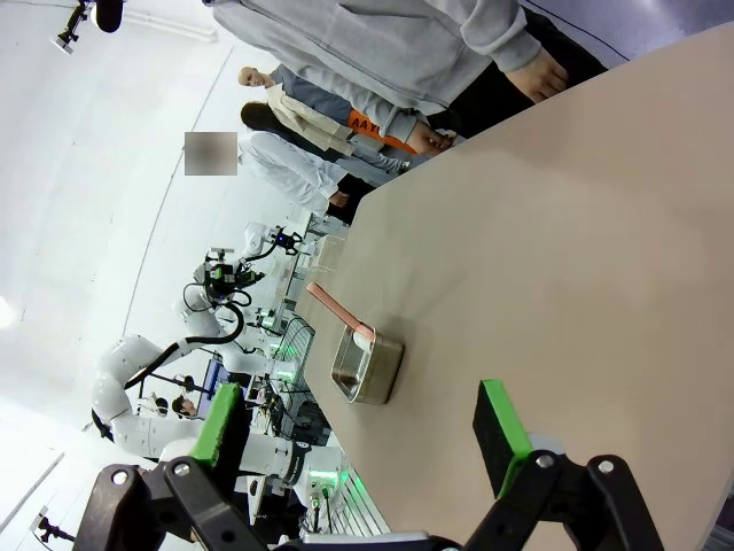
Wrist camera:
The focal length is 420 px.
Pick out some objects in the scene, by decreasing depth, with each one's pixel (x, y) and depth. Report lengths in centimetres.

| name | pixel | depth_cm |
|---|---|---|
| pink handled utensil | [313, 288] | 68.0 |
| rectangular metal container | [362, 377] | 60.5 |

